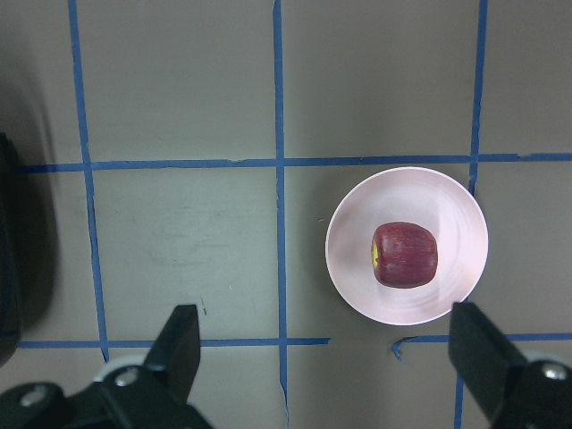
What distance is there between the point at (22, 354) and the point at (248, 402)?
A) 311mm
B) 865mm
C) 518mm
A) 311mm
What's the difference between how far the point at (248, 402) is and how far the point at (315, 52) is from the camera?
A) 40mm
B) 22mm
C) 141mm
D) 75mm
D) 75mm
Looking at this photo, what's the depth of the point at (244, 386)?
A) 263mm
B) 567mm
B) 567mm
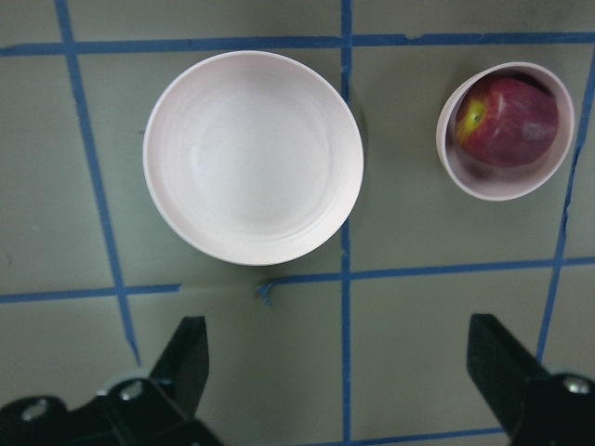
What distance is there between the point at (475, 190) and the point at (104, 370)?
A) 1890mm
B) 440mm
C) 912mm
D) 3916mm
B) 440mm
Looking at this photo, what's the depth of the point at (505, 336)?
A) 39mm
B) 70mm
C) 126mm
C) 126mm
